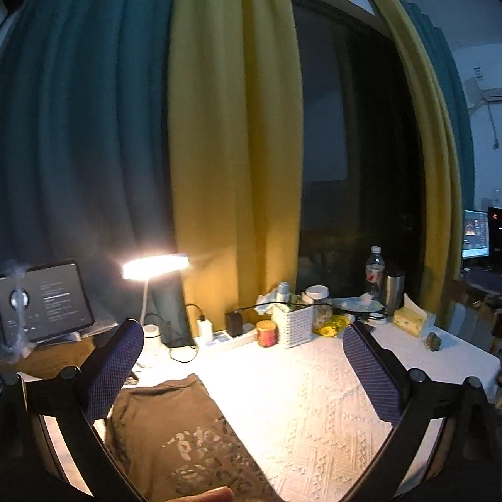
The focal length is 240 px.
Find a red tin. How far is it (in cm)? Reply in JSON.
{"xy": [267, 333], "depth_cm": 62.3}
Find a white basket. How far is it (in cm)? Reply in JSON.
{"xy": [294, 324], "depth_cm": 60.8}
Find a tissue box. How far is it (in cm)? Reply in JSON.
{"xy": [414, 319], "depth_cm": 55.5}
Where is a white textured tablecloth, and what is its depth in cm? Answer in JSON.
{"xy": [307, 390], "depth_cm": 44.5}
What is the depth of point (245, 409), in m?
0.405
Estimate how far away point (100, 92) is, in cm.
33.7
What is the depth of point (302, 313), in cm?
60.9
